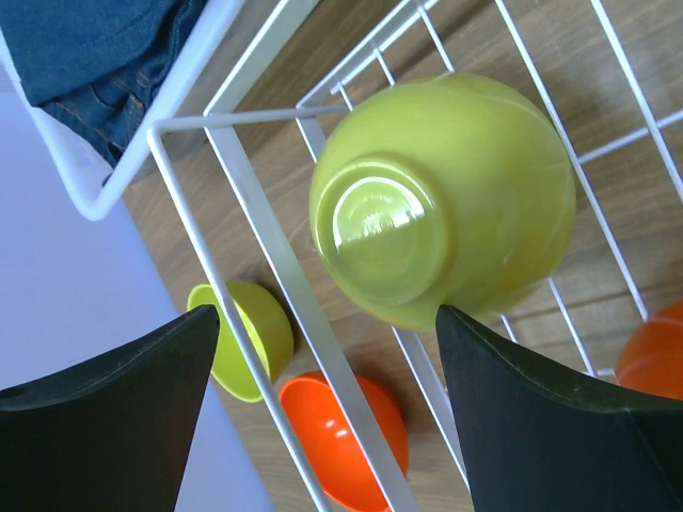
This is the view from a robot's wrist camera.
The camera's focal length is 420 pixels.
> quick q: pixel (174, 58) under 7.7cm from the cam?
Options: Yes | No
No
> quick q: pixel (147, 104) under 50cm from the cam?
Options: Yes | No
Yes
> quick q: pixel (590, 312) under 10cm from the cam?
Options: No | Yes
No
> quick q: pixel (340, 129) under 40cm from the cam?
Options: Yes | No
Yes
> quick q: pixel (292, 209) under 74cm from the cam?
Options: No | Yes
Yes
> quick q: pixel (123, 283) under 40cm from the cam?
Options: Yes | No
No
